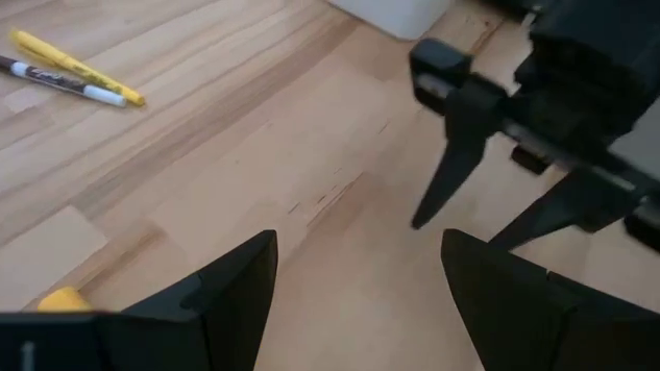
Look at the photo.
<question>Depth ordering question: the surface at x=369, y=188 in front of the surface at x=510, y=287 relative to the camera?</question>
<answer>no</answer>
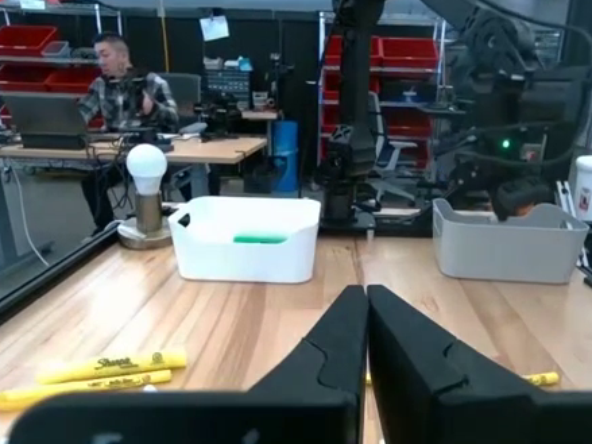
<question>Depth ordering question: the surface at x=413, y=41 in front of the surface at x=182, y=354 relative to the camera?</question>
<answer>no</answer>
